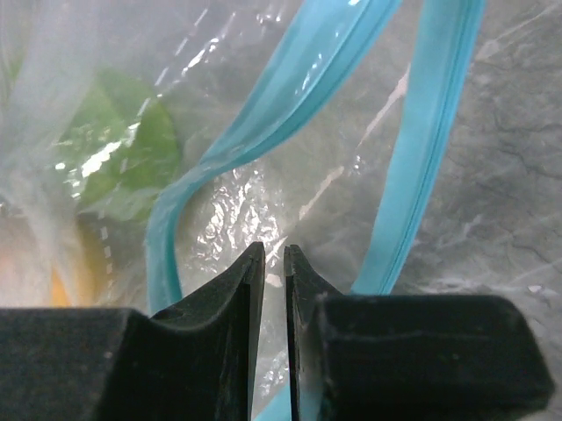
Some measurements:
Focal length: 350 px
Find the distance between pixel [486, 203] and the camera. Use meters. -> roughly 0.127 m
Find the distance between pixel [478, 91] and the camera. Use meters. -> roughly 0.123 m
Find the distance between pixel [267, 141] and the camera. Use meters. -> roughly 0.158 m
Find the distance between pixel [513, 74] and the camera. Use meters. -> roughly 0.119 m
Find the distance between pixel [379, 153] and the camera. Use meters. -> roughly 0.140 m
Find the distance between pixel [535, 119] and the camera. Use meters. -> roughly 0.117 m
